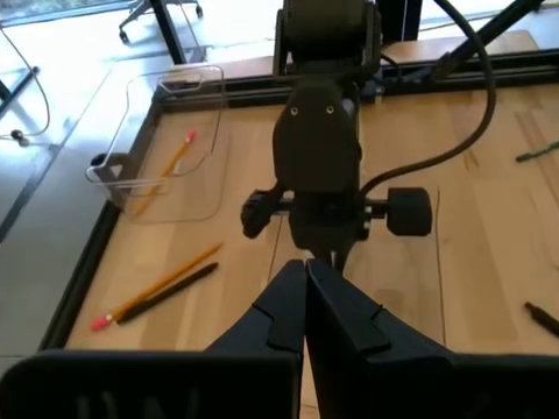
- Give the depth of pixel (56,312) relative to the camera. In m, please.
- 0.485 m
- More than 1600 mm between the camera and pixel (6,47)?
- yes
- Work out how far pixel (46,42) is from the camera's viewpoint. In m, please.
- 3.431 m
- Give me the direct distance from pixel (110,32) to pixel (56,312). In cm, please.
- 359.2 cm
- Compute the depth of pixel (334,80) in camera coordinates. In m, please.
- 0.281 m
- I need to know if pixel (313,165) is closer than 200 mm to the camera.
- no
